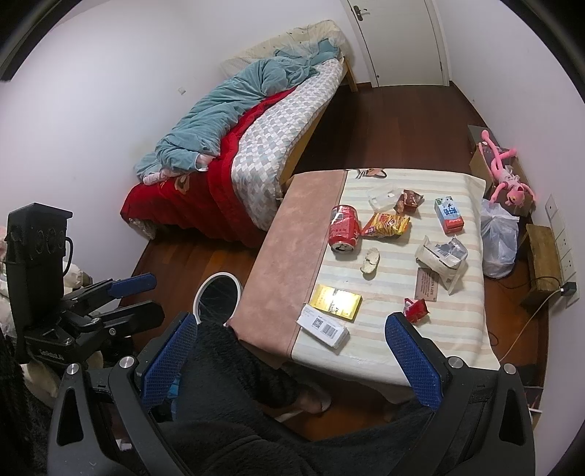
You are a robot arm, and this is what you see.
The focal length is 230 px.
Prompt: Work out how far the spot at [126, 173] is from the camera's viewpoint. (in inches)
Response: Depth: 59.9 inches.

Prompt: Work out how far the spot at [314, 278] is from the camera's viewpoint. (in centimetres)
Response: The spot at [314, 278] sits about 53.0 centimetres away.

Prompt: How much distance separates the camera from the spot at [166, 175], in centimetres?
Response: Depth: 115.2 centimetres.

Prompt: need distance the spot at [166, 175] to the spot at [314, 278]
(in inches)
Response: Around 44.7 inches.

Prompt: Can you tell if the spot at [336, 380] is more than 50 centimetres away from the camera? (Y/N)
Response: Y

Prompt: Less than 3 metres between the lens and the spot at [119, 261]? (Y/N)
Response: Y

